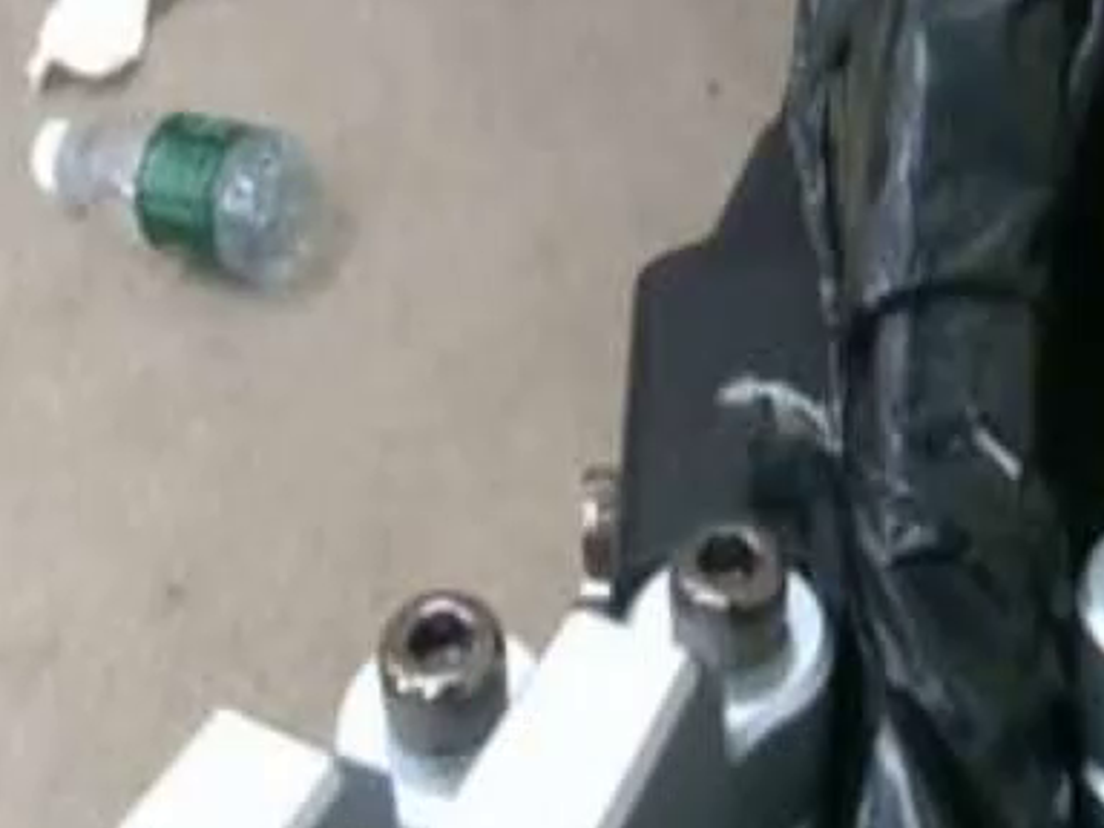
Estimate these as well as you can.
Q: Tell me how long the bottle seen at (222, 194) is, end to end. Say it as you would aloud.
A: One hundred sixty-four millimetres
